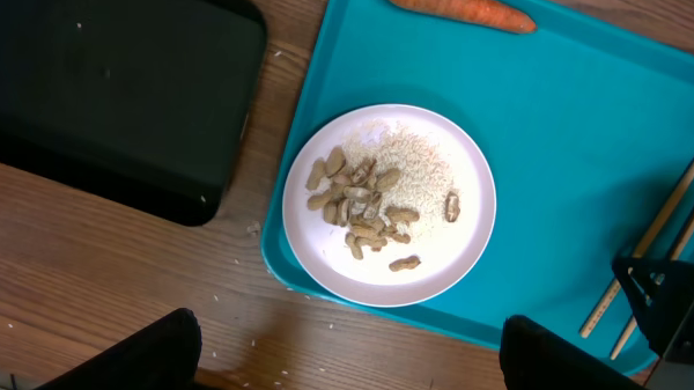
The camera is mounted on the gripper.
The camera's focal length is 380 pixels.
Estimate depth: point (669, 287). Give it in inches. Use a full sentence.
In this image, the depth of point (669, 287) is roughly 10.9 inches.
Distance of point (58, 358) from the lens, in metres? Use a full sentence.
From the viewpoint of this photo, point (58, 358) is 0.404 metres away.
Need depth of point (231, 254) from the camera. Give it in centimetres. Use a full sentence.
The z-distance from the camera to point (231, 254) is 36.7 centimetres.
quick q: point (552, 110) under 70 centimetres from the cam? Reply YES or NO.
YES.
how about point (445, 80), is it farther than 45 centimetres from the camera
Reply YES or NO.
NO.
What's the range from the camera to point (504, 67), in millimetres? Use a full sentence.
From where the picture was taken, point (504, 67) is about 313 millimetres away.
